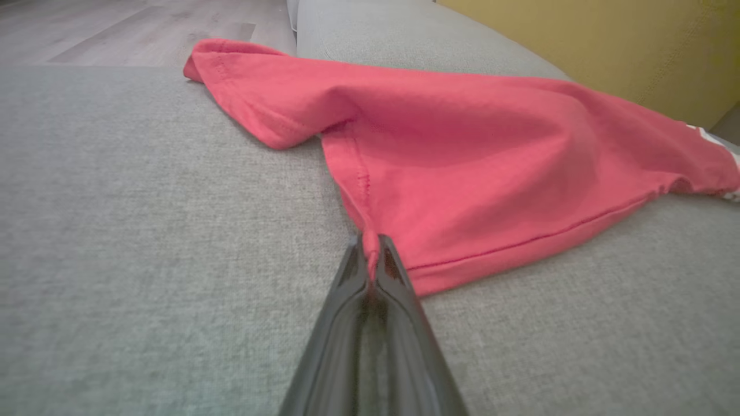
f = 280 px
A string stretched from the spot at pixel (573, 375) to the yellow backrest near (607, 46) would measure 0.769 m.
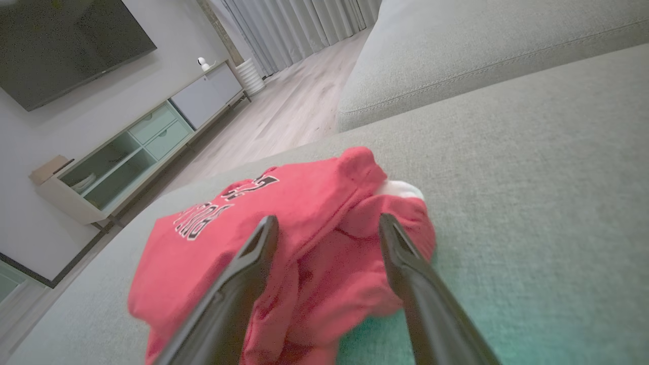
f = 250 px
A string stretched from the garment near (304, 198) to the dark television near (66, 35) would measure 2.693 m.
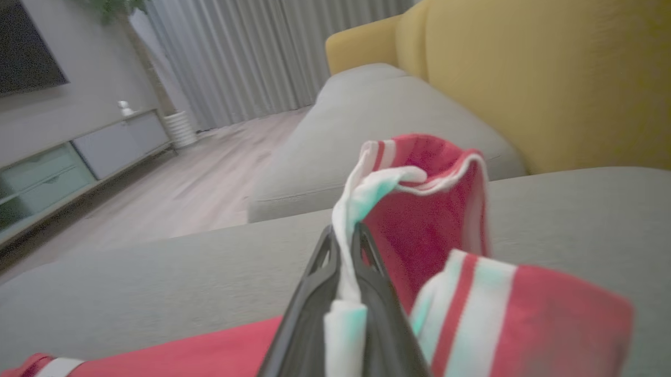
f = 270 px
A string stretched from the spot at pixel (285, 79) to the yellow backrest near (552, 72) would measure 3.393 m.
